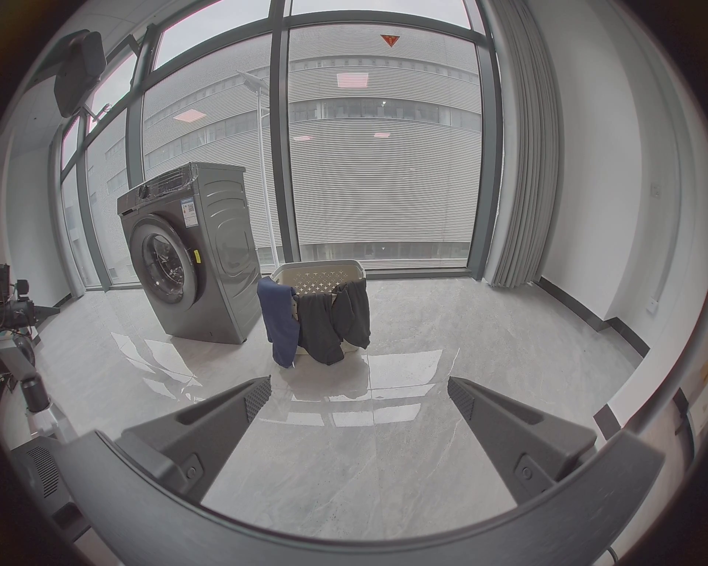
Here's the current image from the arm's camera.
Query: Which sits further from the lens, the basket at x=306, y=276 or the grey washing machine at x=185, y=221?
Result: It would be the basket.
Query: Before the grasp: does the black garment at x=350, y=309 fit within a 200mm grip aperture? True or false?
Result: True
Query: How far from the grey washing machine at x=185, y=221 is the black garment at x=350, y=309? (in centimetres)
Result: Roughly 70.0cm.
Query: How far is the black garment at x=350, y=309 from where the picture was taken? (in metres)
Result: Approximately 0.636m.
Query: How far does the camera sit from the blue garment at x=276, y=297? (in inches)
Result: About 24.5in.
